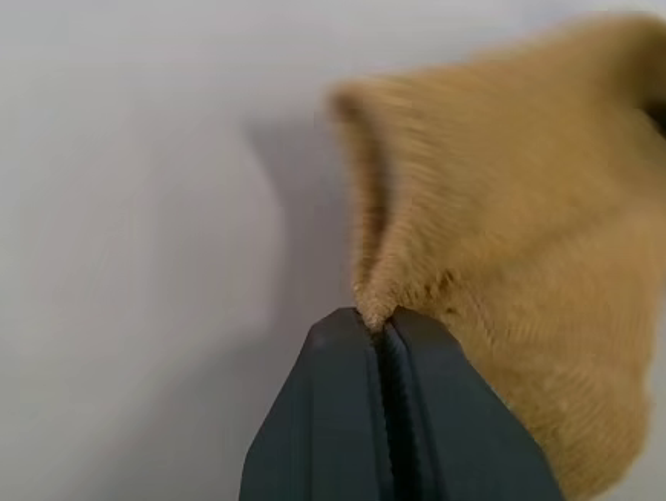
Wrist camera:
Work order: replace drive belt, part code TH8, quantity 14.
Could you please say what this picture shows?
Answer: Dark gripper jaws are pinching the edge of a mustard-coloured fabric item that looks like a sock, over a pale, plain surface.
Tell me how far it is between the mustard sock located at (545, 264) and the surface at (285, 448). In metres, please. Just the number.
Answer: 0.080
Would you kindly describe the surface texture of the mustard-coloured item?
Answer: It has a soft, slightly fuzzy texture.
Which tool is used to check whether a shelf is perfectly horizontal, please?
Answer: A spirit level
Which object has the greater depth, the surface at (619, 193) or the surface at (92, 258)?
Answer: surface at (619, 193)
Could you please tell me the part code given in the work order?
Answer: The part code is TH8.
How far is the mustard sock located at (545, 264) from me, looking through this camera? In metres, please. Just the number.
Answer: 0.127
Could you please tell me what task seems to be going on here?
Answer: Gripping a piece of fabric
